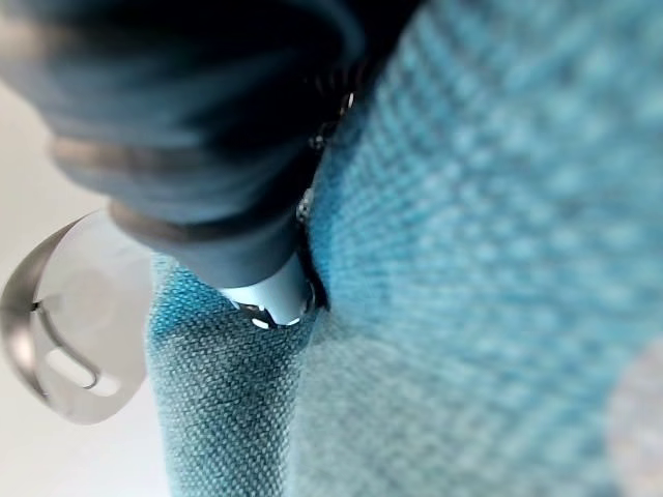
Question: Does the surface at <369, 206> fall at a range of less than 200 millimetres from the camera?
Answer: yes

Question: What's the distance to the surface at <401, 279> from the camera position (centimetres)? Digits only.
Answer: 7.3

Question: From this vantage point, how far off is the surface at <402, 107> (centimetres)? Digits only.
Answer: 6.3

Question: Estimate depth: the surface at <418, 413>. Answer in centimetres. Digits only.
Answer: 7.3

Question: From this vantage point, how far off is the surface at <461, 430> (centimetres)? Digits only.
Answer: 6.4

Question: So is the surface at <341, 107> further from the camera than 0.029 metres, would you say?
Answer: yes

